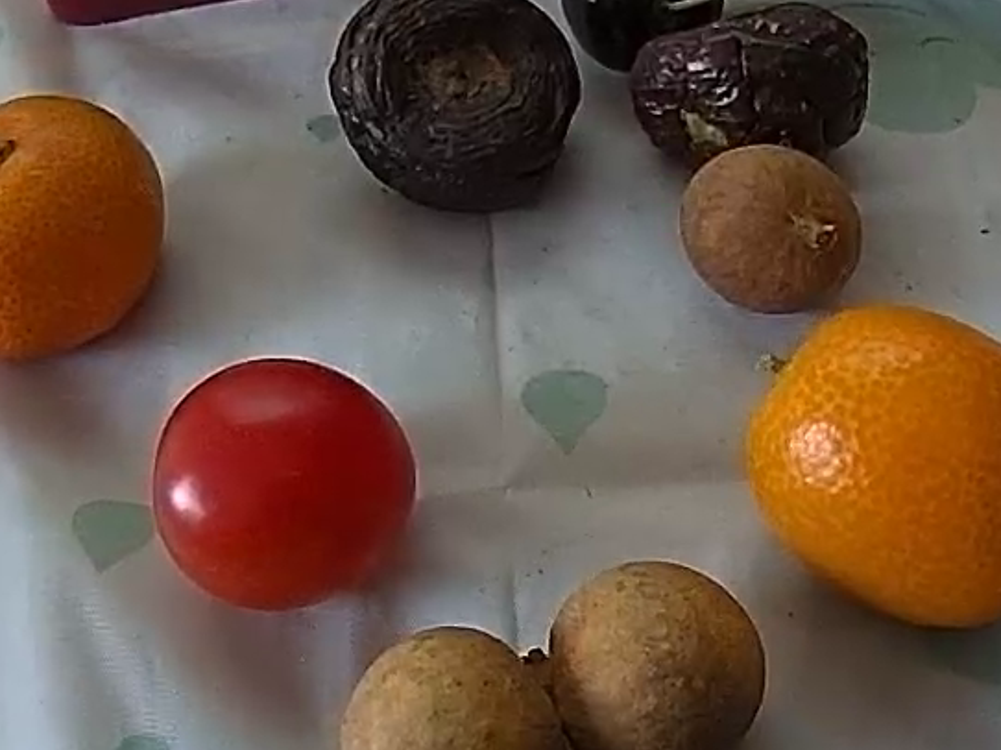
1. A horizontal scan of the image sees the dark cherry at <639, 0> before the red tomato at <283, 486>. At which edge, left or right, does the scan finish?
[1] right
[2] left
2
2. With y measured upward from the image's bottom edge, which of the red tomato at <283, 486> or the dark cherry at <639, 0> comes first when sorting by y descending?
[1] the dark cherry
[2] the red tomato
1
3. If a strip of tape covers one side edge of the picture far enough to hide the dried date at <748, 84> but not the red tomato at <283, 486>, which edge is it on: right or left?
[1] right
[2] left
1
